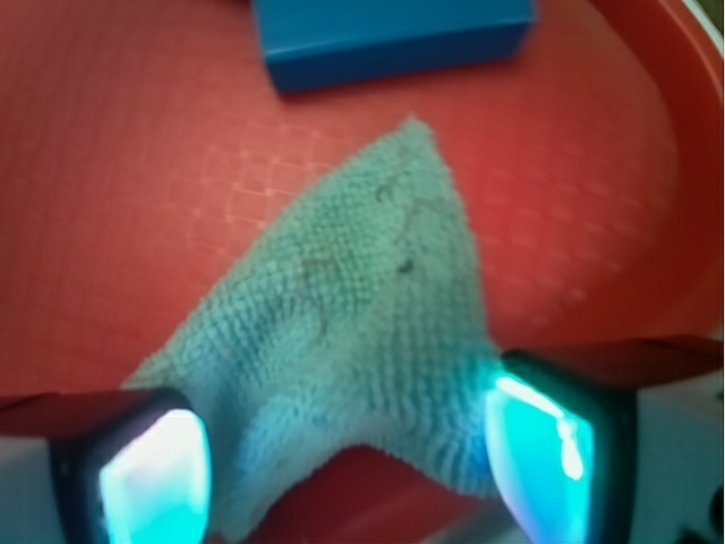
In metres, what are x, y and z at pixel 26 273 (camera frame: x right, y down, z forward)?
(-0.082, -0.001, 0.090)

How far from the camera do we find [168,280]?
0.293ft

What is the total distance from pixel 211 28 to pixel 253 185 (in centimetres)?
4.5

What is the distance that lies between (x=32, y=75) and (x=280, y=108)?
0.07 meters

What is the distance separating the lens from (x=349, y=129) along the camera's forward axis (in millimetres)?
92

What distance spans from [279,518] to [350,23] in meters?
0.11

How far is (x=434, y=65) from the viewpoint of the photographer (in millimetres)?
91

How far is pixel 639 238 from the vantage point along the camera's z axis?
0.09m

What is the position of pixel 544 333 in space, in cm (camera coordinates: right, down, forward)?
(4.7, 1.3, 8.7)

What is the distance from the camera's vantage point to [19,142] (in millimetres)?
93

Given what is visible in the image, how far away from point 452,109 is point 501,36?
0.065 feet

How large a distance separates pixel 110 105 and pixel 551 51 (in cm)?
11.6

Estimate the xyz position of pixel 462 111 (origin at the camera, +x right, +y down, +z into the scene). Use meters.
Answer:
(0.029, -0.041, 0.091)

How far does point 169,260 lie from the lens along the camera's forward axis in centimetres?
9.0

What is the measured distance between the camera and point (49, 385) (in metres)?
0.09

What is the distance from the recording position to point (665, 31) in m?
0.08

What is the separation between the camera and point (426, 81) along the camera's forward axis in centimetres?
9.2
